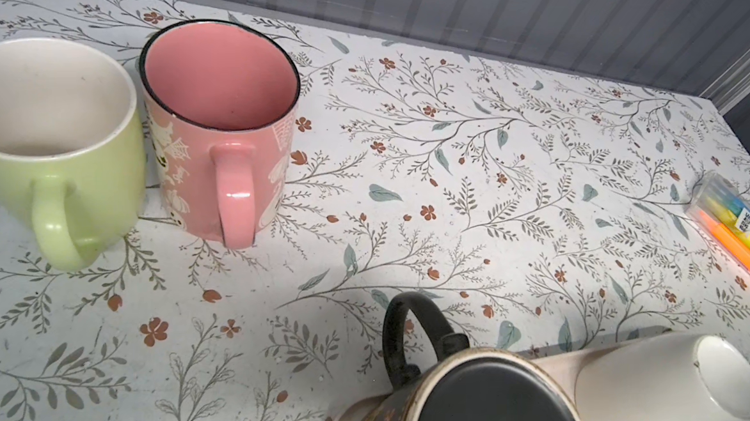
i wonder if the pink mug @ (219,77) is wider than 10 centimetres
No.

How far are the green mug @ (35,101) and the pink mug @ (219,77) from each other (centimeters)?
10.4

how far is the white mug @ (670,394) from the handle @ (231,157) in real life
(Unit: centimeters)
30.6

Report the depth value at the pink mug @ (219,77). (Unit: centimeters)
29.6

